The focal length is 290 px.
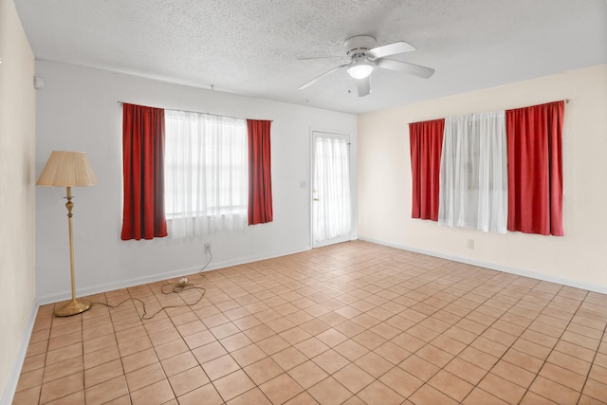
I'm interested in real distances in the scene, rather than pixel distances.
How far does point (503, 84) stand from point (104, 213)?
5.47 m

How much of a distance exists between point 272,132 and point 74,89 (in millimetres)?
2640

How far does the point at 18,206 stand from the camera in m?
2.34

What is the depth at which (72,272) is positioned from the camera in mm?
3031

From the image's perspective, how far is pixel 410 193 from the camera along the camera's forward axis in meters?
5.38

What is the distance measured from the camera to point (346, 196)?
6.09m

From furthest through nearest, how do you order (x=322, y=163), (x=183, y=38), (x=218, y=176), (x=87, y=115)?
(x=322, y=163), (x=218, y=176), (x=87, y=115), (x=183, y=38)

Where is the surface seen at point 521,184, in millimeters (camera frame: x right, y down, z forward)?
(2897, -240, 3924)

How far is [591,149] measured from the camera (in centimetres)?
347

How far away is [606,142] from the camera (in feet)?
11.0

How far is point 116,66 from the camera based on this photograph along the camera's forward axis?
333 centimetres

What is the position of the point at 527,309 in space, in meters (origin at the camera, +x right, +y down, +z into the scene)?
(2.33, 1.11, 3.06)

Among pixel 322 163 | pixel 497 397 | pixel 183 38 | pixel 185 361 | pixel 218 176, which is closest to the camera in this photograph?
pixel 497 397

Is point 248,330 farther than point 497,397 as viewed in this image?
Yes

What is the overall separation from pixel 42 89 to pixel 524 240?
6.11 meters

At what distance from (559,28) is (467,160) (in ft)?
7.14

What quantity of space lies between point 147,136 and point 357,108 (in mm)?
3601

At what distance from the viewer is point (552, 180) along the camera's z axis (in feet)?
12.1

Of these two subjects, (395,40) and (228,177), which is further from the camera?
(228,177)

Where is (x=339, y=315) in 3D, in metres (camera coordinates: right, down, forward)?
(0.36, 1.13, 2.95)

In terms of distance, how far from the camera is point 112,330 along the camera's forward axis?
2672 mm

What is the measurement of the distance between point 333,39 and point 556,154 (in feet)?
10.3

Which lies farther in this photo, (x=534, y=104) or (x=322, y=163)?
(x=322, y=163)
